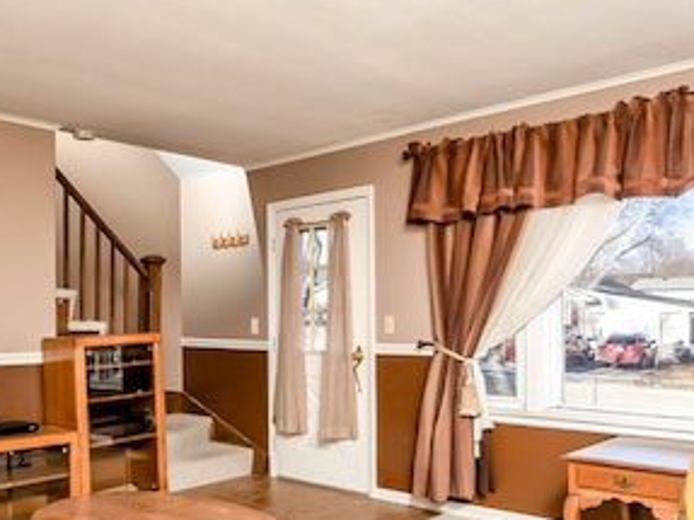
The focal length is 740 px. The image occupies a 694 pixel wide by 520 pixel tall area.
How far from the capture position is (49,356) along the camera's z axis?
4.25 m

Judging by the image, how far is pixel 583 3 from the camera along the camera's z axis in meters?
2.89

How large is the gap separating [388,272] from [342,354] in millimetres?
651

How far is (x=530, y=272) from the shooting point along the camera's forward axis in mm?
3971

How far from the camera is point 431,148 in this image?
4.46 m

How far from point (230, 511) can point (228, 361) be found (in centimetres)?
296

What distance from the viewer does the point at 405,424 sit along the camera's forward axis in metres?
4.58

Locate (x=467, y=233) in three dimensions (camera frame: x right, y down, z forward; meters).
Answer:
(0.70, -0.14, 4.28)

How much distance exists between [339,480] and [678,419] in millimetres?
2286

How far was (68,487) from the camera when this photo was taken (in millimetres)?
3940

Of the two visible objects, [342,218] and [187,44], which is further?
[342,218]

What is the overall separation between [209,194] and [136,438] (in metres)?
2.67

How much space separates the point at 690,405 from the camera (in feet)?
11.7

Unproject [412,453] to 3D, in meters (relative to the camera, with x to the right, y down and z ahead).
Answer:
(0.41, 1.22, 4.51)

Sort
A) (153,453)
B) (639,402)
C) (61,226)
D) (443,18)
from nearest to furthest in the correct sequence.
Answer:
(443,18), (639,402), (153,453), (61,226)

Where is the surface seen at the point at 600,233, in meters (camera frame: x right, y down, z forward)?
(1.28, -0.12, 3.73)

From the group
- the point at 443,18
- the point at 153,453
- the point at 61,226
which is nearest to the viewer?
the point at 443,18

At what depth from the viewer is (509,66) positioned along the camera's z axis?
3.59 metres

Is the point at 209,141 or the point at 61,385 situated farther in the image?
the point at 209,141

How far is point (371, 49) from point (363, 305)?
1.95 m

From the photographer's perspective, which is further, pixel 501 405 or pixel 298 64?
pixel 501 405

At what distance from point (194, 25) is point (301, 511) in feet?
9.27

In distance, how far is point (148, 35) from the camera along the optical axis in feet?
10.3
